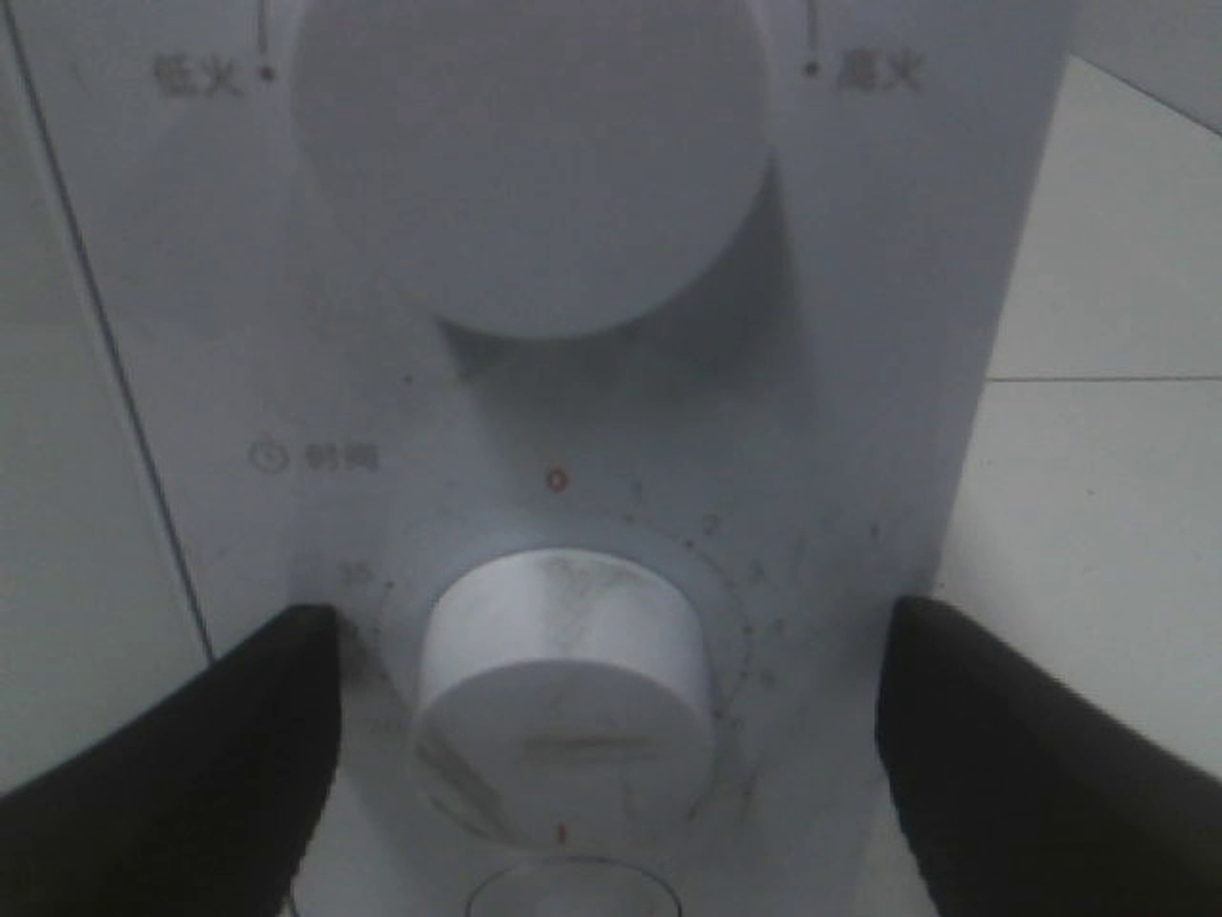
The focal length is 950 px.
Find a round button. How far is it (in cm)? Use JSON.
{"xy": [564, 889], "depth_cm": 15.3}
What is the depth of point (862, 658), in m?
0.126
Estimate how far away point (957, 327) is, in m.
0.100
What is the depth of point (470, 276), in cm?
7.8
